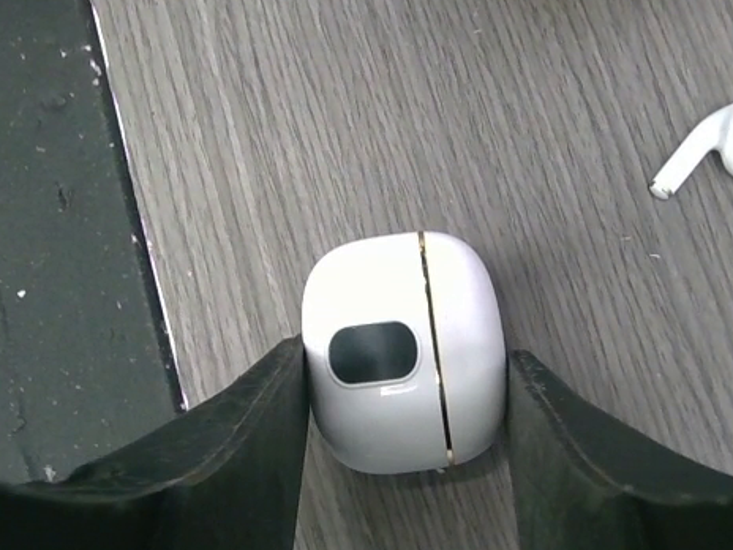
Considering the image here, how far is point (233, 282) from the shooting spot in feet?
0.527

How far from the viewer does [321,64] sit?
0.543 feet

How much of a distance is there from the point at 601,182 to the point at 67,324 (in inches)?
5.53

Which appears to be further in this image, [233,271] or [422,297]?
[233,271]

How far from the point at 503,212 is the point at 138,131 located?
98 mm

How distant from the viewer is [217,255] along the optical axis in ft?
0.532

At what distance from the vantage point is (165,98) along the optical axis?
170 mm

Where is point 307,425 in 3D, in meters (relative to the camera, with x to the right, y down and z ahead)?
(-0.013, 0.033, 0.137)

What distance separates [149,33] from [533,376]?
13.6cm

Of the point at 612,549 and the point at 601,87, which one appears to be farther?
the point at 601,87

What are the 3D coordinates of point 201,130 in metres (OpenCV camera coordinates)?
(-0.043, -0.038, 0.167)

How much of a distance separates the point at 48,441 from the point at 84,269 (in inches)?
1.74

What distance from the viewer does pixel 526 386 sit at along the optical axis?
0.113 m

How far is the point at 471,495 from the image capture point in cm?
14.6

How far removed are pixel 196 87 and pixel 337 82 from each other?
0.038m

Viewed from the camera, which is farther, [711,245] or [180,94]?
[180,94]

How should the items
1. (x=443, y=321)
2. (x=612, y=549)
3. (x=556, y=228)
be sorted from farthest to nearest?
(x=556, y=228) > (x=443, y=321) > (x=612, y=549)

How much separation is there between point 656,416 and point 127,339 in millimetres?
133

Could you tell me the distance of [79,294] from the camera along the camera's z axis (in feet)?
0.540

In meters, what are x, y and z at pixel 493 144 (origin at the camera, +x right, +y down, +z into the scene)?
(0.033, -0.033, 0.157)

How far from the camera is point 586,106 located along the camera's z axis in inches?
6.09

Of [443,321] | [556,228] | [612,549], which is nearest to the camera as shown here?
[612,549]

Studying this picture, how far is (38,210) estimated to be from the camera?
0.169 m
